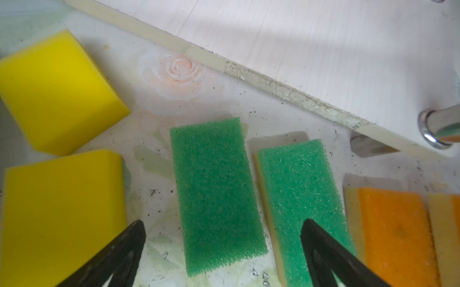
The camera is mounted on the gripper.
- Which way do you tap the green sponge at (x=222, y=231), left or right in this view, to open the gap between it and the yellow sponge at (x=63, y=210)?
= right
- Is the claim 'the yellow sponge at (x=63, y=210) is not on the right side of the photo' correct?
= yes
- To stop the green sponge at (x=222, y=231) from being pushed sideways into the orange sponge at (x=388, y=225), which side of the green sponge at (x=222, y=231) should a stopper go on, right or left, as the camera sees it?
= right
